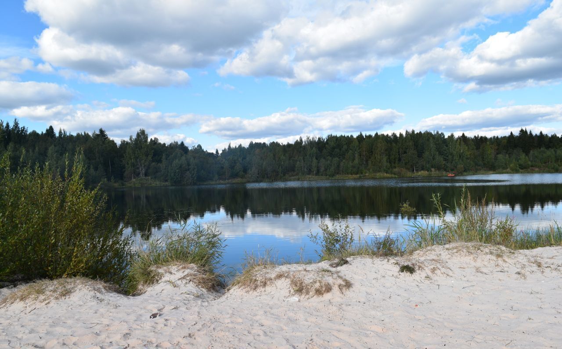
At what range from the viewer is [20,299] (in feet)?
22.3

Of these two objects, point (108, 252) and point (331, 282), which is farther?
point (108, 252)

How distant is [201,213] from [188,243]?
22.5 m

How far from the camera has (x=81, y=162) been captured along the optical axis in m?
8.95

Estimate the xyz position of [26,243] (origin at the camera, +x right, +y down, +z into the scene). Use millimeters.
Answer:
(-5699, 1544, 8289)

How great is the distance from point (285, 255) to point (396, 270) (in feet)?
22.3

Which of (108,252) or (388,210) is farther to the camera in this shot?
(388,210)

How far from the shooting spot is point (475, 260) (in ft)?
28.6

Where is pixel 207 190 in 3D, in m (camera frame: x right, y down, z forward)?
(-13.41, 2.98, 67.88)

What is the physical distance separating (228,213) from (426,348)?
26944 mm

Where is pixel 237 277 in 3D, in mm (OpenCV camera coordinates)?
(-1036, 2436, 8773)

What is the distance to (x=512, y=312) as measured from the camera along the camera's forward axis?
5.92 metres

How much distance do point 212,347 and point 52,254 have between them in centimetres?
540

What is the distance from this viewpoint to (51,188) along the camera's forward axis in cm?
878

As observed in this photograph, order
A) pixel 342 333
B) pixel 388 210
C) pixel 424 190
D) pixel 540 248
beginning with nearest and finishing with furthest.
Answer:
pixel 342 333 → pixel 540 248 → pixel 388 210 → pixel 424 190

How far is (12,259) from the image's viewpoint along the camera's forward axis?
805cm

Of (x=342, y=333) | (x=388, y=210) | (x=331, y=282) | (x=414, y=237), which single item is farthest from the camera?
(x=388, y=210)

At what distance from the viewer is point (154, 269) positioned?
29.4ft

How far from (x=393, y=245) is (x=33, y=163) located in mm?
79242

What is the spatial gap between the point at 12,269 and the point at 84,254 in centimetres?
141

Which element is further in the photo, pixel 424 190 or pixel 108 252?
pixel 424 190

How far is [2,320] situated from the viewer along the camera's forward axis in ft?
19.7

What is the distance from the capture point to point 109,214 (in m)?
9.90
